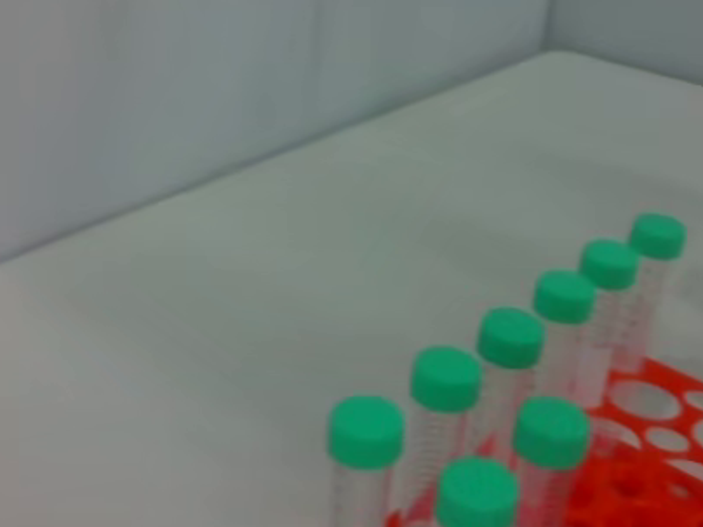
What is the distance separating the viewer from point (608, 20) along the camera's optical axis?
1.026 metres

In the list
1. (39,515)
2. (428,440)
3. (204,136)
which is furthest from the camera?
(204,136)

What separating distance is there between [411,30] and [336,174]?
0.182 metres

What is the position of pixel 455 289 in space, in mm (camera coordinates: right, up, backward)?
(60, -15, -610)

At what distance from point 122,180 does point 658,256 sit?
13.75 inches

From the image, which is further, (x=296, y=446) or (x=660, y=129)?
(x=660, y=129)

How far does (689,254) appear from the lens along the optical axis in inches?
26.67

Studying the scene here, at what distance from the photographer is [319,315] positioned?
570mm

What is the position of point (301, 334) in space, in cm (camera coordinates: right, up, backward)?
(-2.6, -3.7, -55.1)

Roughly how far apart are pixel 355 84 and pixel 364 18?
0.051 m

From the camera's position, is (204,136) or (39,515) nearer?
(39,515)

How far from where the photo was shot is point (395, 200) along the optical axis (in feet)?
2.328

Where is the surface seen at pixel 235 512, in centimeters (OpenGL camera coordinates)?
(-4.7, -10.1, -42.8)

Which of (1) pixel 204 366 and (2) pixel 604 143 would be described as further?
(2) pixel 604 143

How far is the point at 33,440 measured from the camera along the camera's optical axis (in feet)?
1.492

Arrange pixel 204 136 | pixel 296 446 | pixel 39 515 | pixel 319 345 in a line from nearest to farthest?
pixel 39 515 < pixel 296 446 < pixel 319 345 < pixel 204 136

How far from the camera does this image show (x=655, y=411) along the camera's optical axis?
1.503ft

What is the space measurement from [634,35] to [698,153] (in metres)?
0.224

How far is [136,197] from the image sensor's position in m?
0.660

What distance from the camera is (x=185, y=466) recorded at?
449 mm

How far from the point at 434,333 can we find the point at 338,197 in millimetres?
171

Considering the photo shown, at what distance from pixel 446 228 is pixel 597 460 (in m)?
0.291

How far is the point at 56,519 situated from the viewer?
41.5 centimetres
